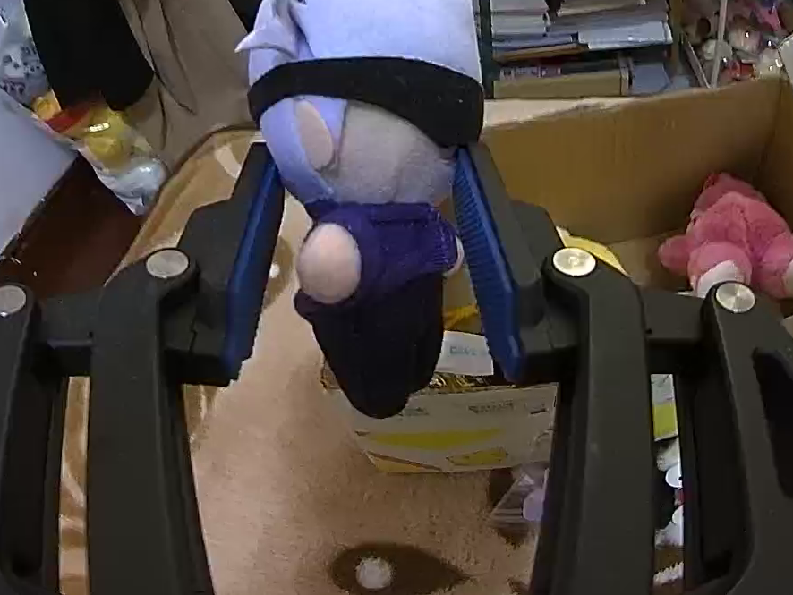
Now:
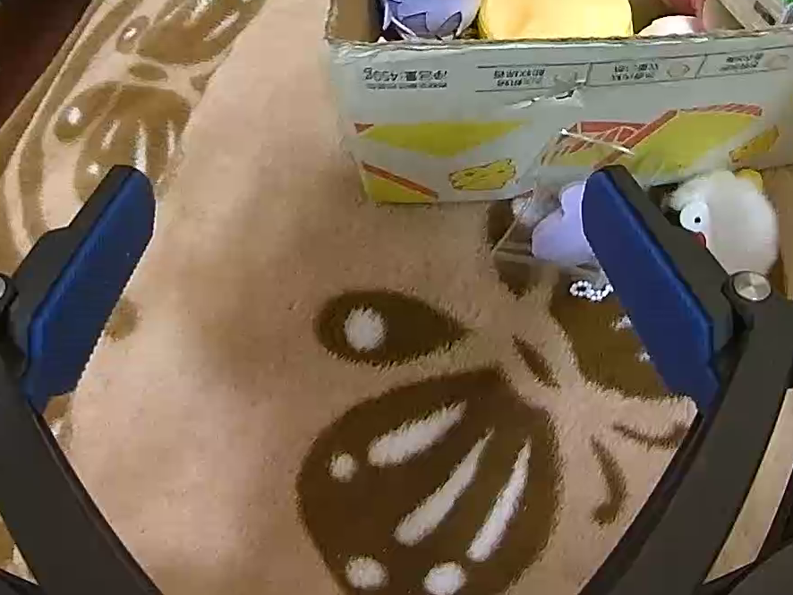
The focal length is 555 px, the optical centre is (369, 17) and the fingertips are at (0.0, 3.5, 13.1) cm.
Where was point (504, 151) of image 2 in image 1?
[493, 444]
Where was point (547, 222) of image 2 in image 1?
[533, 494]
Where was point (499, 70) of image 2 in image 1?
[473, 405]
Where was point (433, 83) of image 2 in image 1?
[416, 414]
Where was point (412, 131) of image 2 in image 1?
[406, 437]
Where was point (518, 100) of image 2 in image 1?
[495, 418]
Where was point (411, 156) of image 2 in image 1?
[409, 449]
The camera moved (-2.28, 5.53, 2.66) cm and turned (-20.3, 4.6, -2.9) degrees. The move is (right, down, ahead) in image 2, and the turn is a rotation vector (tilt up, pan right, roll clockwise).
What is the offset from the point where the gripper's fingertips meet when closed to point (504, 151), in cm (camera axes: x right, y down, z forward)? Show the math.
Same point in image 1: (493, 444)
Lens distortion: too large to triangulate
Depth: about 19.6 cm
Right of the camera: about 5.0 cm
Down from the camera: about 5.0 cm
From the fingertips = (right, down, depth) - fingertips = (5.0, 5.0, 19.6) - (0.0, 3.5, 13.1) = (5.0, 1.5, 6.5) cm
Between the fingers? no
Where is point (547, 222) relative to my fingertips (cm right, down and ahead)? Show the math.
Same point in image 1: (533, 494)
Lens distortion: too large to triangulate
Depth: about 19.3 cm
Right of the camera: about 6.8 cm
Down from the camera: about 7.8 cm
From the fingertips = (right, down, depth) - fingertips = (6.8, 7.8, 19.3) - (0.0, 3.5, 13.1) = (6.8, 4.3, 6.2) cm
Between the fingers? no
